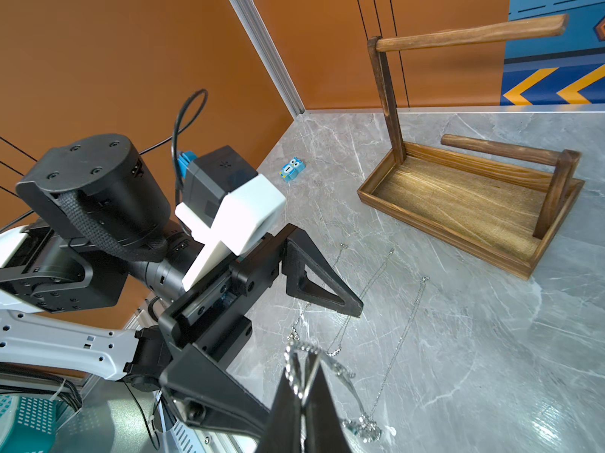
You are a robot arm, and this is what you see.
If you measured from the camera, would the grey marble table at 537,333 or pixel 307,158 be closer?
the grey marble table at 537,333
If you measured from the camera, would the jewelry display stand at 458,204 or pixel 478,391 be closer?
pixel 478,391
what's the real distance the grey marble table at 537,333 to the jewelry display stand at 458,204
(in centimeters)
21.3 cm
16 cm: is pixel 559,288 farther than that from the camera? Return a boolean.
true
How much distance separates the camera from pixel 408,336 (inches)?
15.2 in
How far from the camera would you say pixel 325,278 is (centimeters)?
21.9 cm
